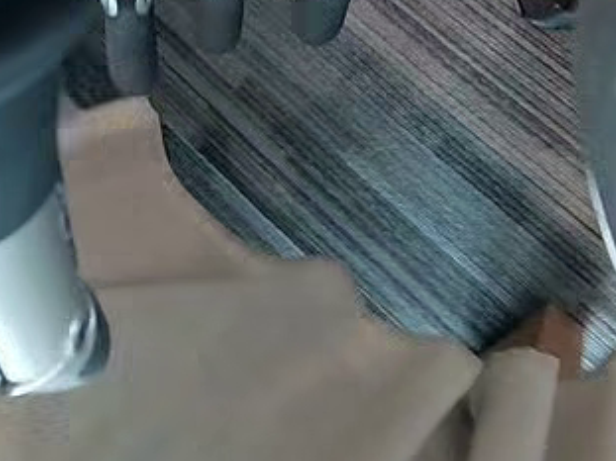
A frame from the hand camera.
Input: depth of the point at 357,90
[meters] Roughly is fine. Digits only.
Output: 0.68
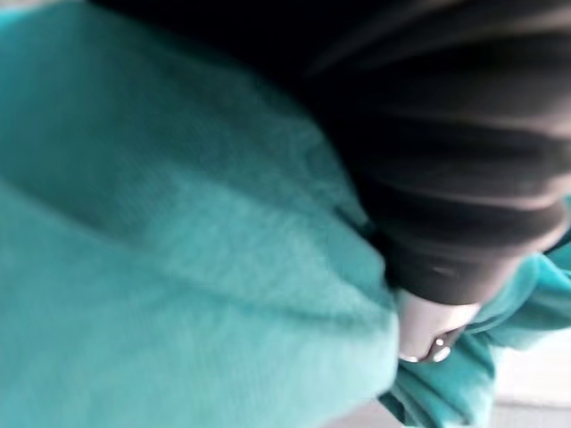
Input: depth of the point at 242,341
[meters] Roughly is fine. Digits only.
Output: 0.06
